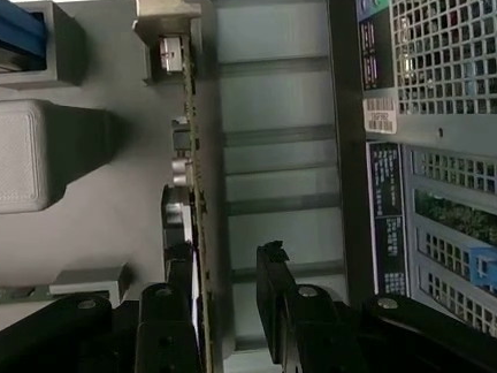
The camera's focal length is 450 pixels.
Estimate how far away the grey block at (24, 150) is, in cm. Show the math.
Real span: about 2.8 cm
Edges: (21, 101), (29, 211)
Span in the image = sqrt((29 - 21)^2 + (211 - 101)^2) = 110 px
Depth = focal length * real span / span in the image = 450 * 2.8 / 110 = 11.5 cm
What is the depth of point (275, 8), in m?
0.258
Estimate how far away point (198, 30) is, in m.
0.208
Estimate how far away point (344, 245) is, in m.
0.247
